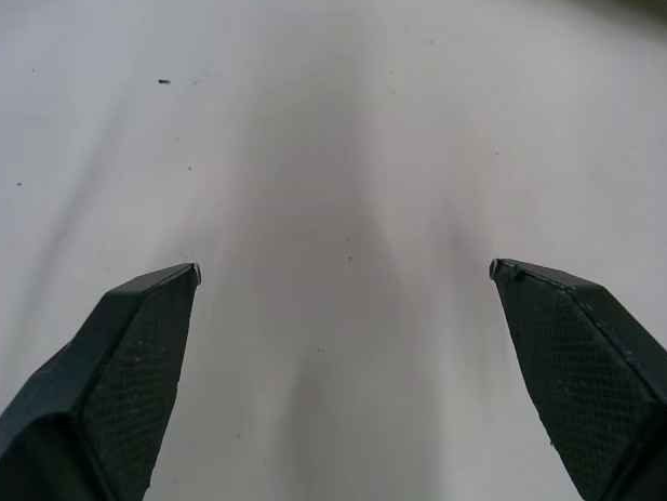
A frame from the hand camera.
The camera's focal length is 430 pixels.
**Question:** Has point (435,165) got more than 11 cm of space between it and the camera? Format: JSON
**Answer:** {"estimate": true}

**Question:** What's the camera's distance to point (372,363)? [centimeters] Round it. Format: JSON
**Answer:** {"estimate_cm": 12}

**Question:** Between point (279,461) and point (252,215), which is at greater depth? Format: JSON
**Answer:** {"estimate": "point (252,215)"}

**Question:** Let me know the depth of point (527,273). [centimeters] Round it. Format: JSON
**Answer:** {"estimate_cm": 9}

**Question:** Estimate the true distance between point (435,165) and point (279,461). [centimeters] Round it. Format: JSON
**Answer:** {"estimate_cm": 11}

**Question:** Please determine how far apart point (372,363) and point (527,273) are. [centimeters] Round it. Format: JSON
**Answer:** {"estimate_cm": 5}

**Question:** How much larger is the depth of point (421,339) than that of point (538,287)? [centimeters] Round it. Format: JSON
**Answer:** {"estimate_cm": 4}

